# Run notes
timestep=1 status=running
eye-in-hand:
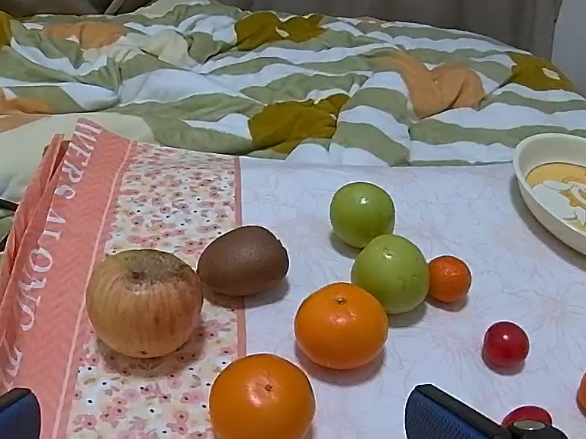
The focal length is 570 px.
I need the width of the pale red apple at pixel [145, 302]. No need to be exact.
about 72 millimetres

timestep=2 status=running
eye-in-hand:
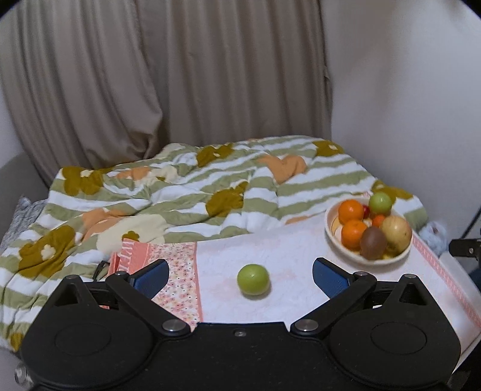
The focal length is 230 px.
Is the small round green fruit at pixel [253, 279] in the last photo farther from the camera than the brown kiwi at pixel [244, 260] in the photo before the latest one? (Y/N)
N

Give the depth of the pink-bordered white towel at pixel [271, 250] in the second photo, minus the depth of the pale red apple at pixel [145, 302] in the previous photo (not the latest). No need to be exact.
103 millimetres

